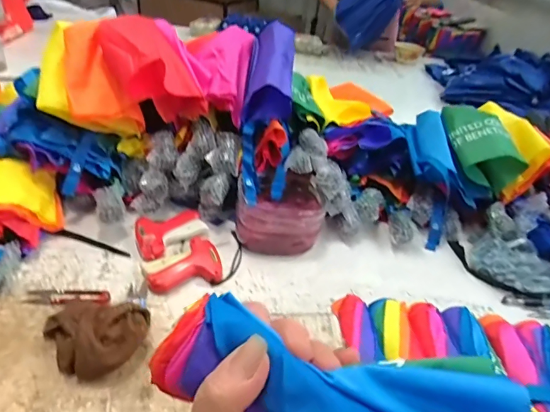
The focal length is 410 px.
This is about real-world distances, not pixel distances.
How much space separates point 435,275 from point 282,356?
62.5 cm

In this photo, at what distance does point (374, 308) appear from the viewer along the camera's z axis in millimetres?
598

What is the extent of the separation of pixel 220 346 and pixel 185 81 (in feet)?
2.047

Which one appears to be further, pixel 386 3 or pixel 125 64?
pixel 386 3

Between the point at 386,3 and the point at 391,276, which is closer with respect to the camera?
the point at 391,276

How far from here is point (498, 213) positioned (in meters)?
0.834

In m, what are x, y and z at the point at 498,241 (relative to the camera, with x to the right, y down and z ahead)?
(0.434, 0.069, 0.795)

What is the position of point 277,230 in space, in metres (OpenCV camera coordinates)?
(0.005, 0.044, 0.717)

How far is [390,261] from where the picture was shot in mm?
762

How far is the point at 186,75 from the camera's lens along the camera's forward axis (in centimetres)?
74.0

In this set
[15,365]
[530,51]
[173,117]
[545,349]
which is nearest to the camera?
[15,365]

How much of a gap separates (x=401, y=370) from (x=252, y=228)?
1.708 ft

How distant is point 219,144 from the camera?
0.772 meters

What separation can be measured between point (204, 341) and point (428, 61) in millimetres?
2327

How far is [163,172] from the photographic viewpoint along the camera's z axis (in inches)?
29.95

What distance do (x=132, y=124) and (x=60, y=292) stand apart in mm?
316

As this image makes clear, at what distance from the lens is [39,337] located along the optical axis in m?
0.545

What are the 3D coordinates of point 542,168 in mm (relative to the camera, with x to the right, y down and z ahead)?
(557, -78, 854)

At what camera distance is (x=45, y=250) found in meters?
0.683

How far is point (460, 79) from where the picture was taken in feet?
5.776

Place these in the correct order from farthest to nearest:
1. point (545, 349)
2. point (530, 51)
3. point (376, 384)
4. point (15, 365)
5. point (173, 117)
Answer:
point (530, 51), point (173, 117), point (545, 349), point (15, 365), point (376, 384)

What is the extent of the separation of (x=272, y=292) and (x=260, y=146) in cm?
28.0

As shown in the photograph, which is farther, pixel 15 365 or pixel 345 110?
pixel 345 110
